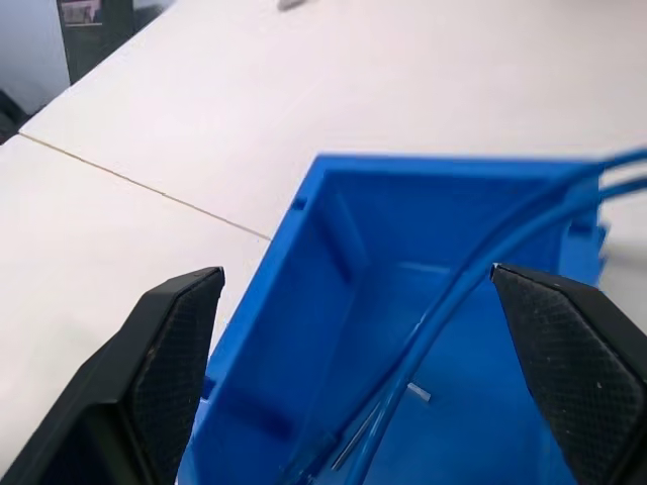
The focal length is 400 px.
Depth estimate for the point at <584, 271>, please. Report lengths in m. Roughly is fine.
I'd estimate 0.13 m.
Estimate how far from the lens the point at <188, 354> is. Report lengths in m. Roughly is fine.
It's about 0.08 m away.
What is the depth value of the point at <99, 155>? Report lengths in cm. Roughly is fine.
Estimated at 49 cm.
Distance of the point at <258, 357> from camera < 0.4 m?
yes
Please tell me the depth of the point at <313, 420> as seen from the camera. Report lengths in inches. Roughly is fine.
Its depth is about 8 in.
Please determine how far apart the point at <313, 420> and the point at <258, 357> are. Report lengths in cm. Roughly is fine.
I get 6 cm.
